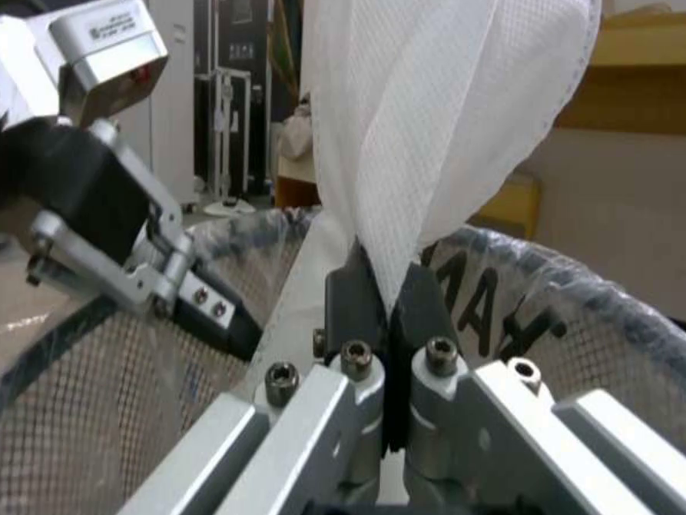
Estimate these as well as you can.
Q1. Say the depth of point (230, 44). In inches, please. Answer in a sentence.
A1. Point (230, 44) appears at a camera distance of 127.6 in.

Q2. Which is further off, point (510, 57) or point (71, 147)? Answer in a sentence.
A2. Depth comparison of point (510, 57) and point (71, 147): the farther is point (71, 147).

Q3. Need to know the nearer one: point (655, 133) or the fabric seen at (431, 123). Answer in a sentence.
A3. Of point (655, 133) and the fabric seen at (431, 123), the camera is closer to the fabric seen at (431, 123).

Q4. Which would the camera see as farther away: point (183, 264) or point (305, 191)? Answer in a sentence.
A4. In terms of distance to the camera, between point (183, 264) and point (305, 191) the larger belongs to point (305, 191).

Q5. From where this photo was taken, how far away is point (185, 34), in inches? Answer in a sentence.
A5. As far as I can tell, point (185, 34) is 89.4 in from the camera.

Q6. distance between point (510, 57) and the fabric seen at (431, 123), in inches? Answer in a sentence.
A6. Measured point to point, point (510, 57) and the fabric seen at (431, 123) are 1.2 in apart.

